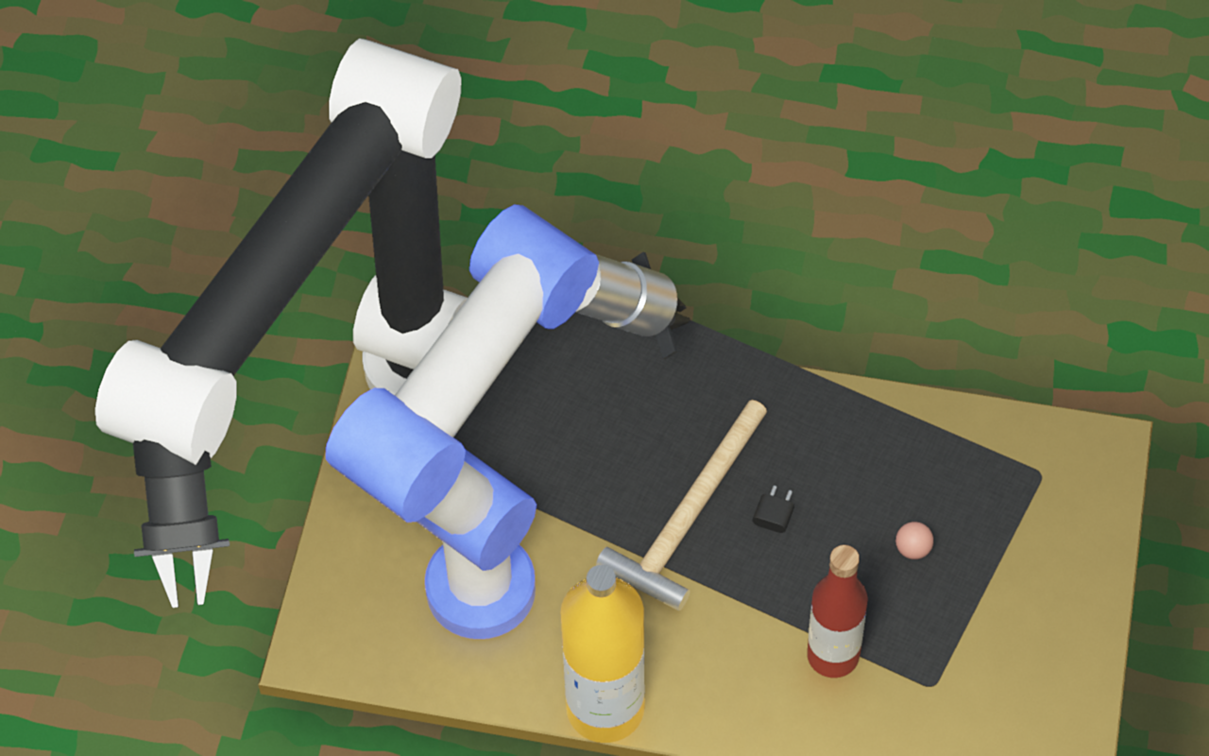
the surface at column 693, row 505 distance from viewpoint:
11.0 feet
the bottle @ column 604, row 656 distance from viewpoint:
9.9 feet
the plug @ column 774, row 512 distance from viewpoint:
11.0 feet
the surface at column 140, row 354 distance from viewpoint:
9.6 feet
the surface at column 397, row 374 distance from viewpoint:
11.3 feet
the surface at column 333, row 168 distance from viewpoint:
9.8 feet
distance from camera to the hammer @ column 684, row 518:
10.9 feet
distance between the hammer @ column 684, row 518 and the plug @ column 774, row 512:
0.3 feet
